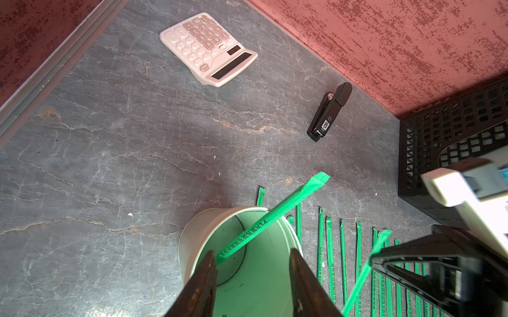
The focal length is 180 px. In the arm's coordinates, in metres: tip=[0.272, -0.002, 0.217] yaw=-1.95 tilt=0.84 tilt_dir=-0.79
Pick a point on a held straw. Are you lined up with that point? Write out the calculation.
Held straw: at (362, 274)
Going straight down, the gripper lands at: (197, 229)
Offset right in the picture ≈ 0.348 m
Offset up in the picture ≈ -0.098 m
Picture right, in the arm's axes = (cos(yaw), sin(yaw)) = (cos(-1.95), sin(-1.95)) = (-0.370, -0.929)
Picture up, in the arm's axes = (-sin(yaw), cos(yaw)) = (0.929, -0.370)
Move = offset right * picture right + offset up * picture up = 0.348 * (-0.370, -0.929) + (-0.098) * (0.929, -0.370) = (-0.220, -0.287) m
Goal = tip + move = (0.272, -0.002) + (-0.220, -0.287) = (0.052, -0.289) m
Distance to move = sqrt((-0.220)^2 + (-0.287)^2) = 0.362 m
Lined up (within 0.02 m)? 0.362 >= 0.02, so no
